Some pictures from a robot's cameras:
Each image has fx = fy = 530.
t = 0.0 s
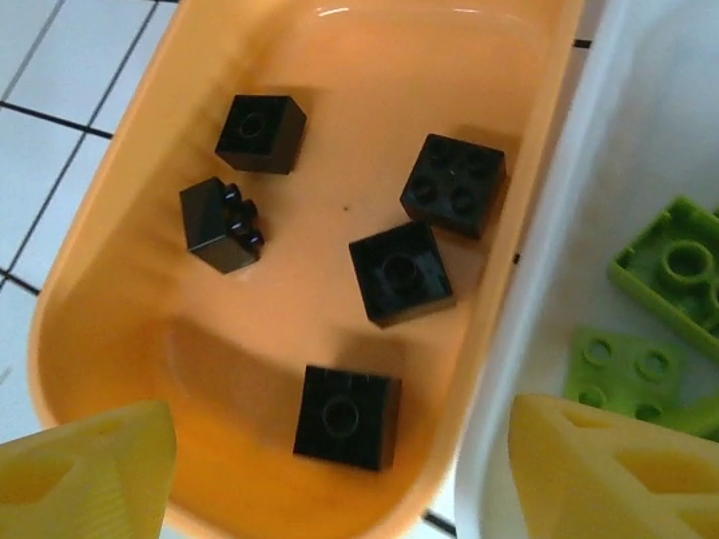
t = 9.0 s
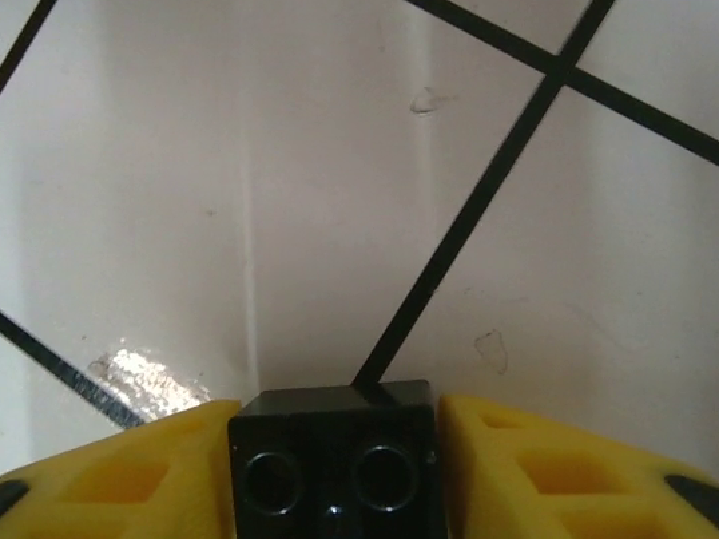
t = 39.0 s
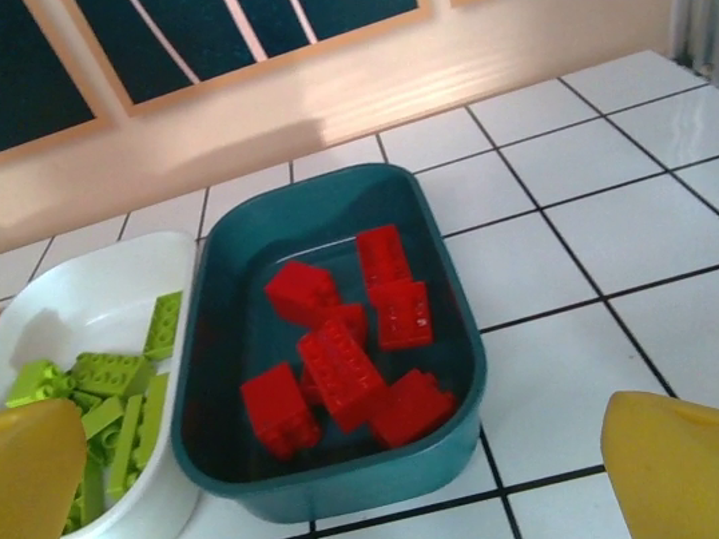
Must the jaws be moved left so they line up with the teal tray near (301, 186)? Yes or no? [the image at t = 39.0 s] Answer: Yes
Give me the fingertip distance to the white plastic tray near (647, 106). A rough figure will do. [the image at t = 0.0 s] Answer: 7 inches
